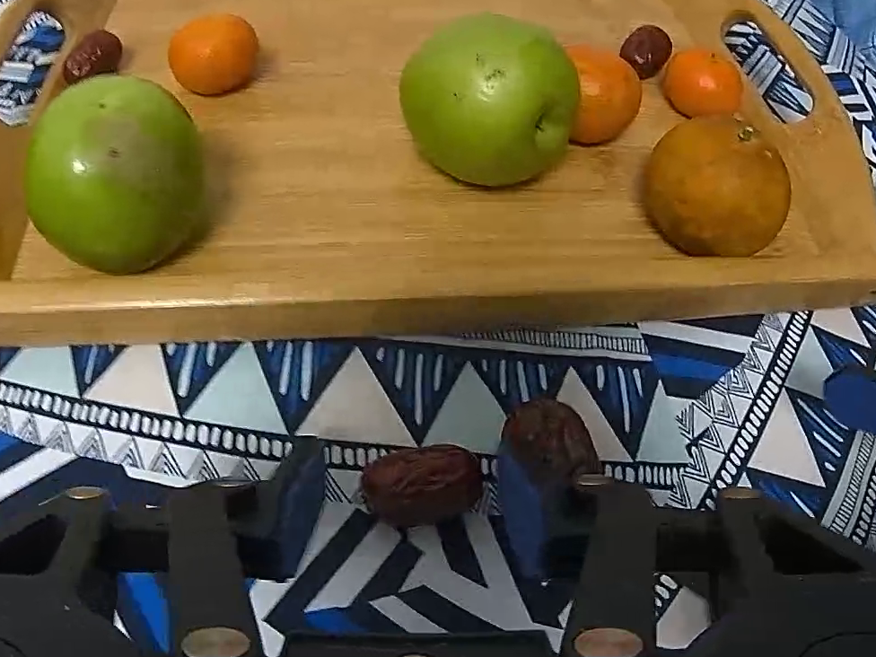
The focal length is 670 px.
Facing the camera, which way do I nudge the small orange located at column 217, row 48 so it gets nearer the green apple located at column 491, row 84, my left or right?
A: left
B: right
-> A
Seen from the camera, which direction should I sweep my arm to get from the green apple over to the small orange located at column 217, row 48: left or right?
A: right
B: left
-> B
